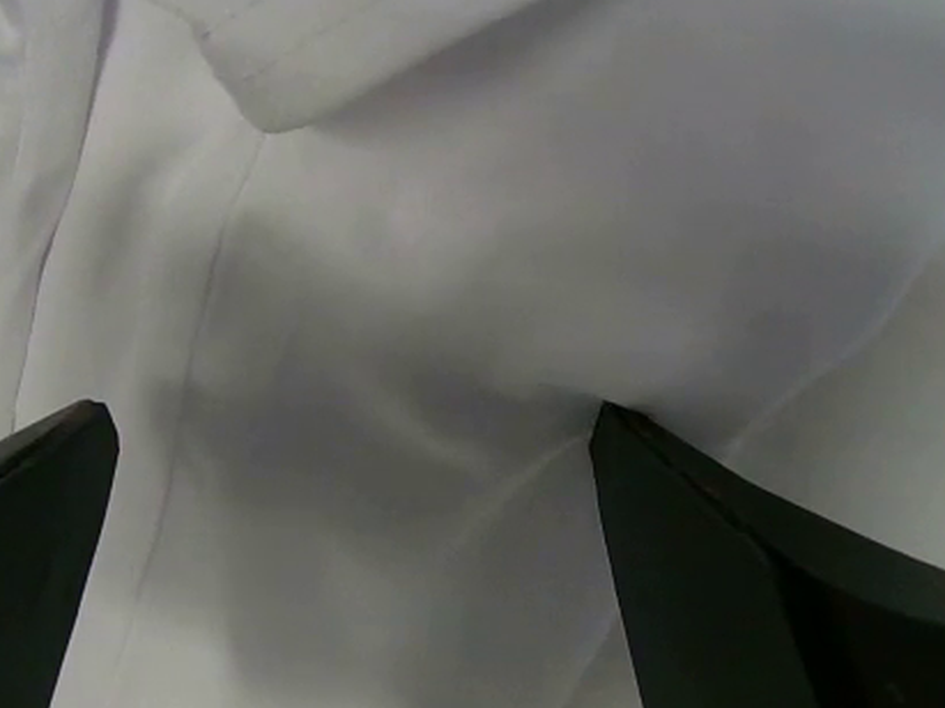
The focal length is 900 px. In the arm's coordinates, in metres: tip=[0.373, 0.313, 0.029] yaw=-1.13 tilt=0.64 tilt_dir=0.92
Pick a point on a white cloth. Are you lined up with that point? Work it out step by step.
White cloth: at (357, 122)
Spot straight below the gripper: (369, 408)
Error right in the picture ≈ -0.004 m
Error up in the picture ≈ 0.048 m
Picture right, in the arm's axes = (cos(yaw), sin(yaw)) = (cos(-1.13), sin(-1.13)) = (0.427, -0.904)
Picture up, in the arm's axes = (-sin(yaw), cos(yaw)) = (0.904, 0.427)
Move = error right · picture right + error up · picture up = -0.004 · (0.427, -0.904) + 0.048 · (0.904, 0.427) = (0.042, 0.024) m
New position = tip + move = (0.373, 0.313) + (0.042, 0.024) = (0.415, 0.337) m
Length of the move = √(0.042² + 0.024²) = 0.048 m
Lined up (within 0.02 m)? 0.048 ≥ 0.02, so no
